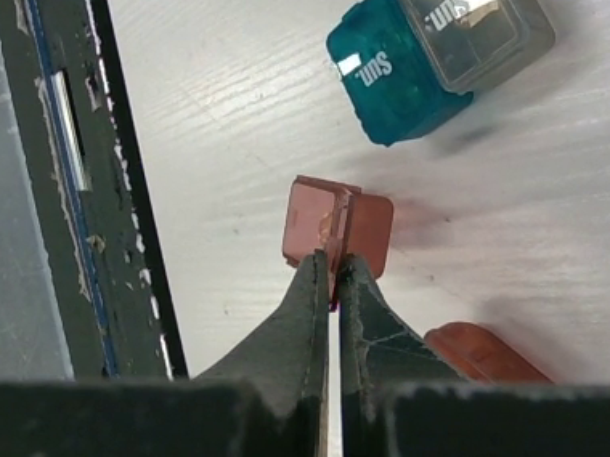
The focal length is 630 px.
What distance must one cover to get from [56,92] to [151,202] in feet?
0.35

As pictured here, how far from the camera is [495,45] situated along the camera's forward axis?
0.15 m

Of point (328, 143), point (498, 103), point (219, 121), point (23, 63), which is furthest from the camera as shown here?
point (23, 63)

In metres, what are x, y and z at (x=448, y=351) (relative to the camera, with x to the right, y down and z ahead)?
(0.040, 0.034, 0.175)

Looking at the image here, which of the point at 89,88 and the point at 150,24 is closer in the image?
the point at 150,24

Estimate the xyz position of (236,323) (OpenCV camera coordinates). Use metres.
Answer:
(-0.030, 0.042, 0.286)

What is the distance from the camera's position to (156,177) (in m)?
0.31

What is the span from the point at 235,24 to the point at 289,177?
0.217 feet

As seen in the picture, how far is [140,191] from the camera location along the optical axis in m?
0.33

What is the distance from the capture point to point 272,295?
0.867ft

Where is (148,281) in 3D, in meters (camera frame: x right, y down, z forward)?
(-0.080, 0.027, 0.331)

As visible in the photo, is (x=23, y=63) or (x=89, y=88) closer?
(x=89, y=88)

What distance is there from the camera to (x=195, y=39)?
0.887 ft

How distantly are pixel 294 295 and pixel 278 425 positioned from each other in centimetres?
7.3

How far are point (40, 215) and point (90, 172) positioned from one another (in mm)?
71

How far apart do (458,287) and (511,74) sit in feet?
0.23

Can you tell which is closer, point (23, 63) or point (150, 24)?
point (150, 24)

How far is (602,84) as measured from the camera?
15.3cm

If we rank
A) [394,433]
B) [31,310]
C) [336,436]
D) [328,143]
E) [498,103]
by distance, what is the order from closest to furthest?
[394,433], [336,436], [498,103], [328,143], [31,310]

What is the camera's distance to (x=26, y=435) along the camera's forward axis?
3.4 cm

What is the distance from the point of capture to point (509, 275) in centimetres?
18.3

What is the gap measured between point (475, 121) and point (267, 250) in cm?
11.1

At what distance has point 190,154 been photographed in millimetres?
288
